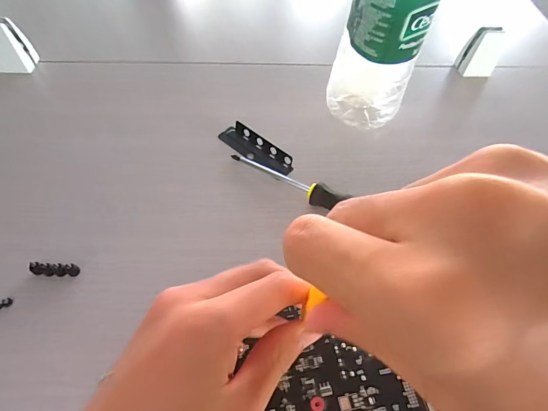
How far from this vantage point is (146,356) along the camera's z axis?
0.454 feet

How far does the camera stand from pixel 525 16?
1.962 ft

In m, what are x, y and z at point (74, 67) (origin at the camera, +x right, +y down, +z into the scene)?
(-0.273, -0.189, 0.477)

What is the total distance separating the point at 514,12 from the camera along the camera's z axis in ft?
1.99

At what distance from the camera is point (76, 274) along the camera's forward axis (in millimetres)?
297

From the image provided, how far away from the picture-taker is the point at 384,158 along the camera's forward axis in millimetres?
396

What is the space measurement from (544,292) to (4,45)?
0.55m

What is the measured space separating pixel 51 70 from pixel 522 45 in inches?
27.60

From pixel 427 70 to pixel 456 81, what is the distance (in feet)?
0.14

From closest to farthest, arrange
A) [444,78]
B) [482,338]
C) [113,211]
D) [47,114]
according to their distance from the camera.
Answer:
1. [482,338]
2. [113,211]
3. [47,114]
4. [444,78]

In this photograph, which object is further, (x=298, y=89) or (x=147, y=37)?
(x=147, y=37)

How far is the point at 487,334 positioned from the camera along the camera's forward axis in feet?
0.22

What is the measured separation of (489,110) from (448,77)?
0.07 meters

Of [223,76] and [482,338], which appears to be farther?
[223,76]

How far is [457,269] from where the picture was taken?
0.227 ft

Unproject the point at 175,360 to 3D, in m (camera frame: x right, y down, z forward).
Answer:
(-0.038, 0.060, 0.134)

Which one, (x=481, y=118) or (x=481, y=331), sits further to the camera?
(x=481, y=118)

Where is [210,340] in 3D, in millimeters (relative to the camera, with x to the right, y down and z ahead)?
(-25, 52, 136)

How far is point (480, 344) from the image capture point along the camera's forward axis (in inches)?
2.62

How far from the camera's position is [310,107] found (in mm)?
439

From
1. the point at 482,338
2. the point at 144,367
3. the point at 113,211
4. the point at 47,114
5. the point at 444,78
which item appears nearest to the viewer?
the point at 482,338

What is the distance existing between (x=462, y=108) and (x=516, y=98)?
0.294ft

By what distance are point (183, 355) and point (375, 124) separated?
35.3 cm
